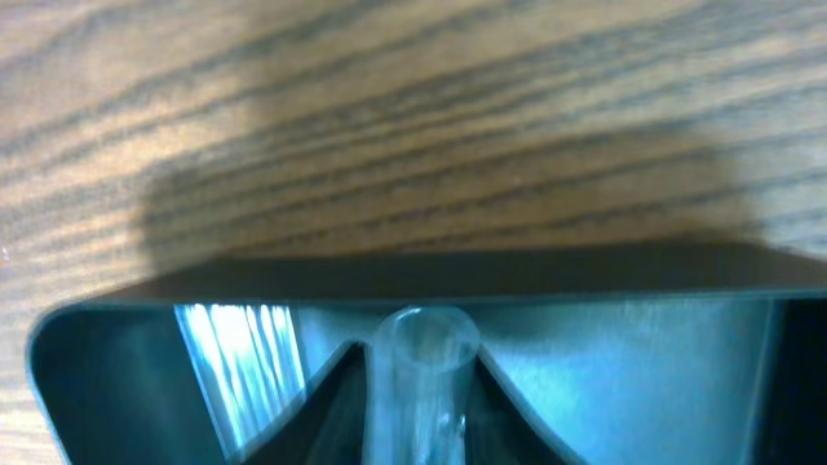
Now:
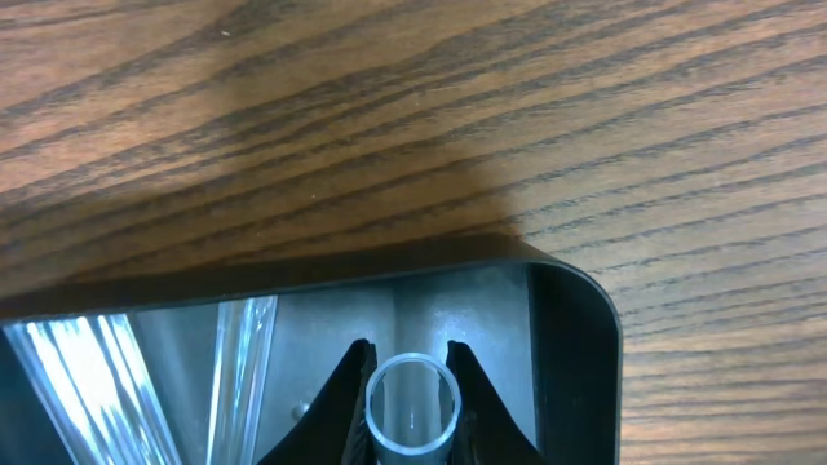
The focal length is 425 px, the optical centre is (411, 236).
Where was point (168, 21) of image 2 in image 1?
out of view
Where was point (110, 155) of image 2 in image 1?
[290, 120]
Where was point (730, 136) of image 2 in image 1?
out of view
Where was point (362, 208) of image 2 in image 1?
[574, 198]
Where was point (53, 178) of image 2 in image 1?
[226, 143]
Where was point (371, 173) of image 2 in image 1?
[593, 157]
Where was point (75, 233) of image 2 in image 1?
[242, 204]
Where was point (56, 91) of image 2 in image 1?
[241, 45]
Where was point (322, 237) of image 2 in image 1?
[520, 228]
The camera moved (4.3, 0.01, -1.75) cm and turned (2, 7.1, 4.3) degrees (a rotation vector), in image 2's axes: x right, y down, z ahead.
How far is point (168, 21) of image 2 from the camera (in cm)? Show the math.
Match in image 1: out of view, so can't triangulate
Estimated depth ≈ 12.0 cm
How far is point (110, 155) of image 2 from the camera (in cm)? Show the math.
Match in image 1: (290, 120)
Lens distortion: small
Corrected for the turn = (290, 120) rotated by (-2, -7.1, -4.3) degrees = (224, 143)
Parallax in x = 224 - 110 = 114 px
Pixels from centre = 224 - 411 = -187 px
Depth = (focal length * move right - pixels from centre * move ahead) / parallax = (425 * 4.3 - (-187) * (-1.75)) / 114 = (1827.5 - 327.25) / 114 = 1500.25 / 114 = 13.2 cm
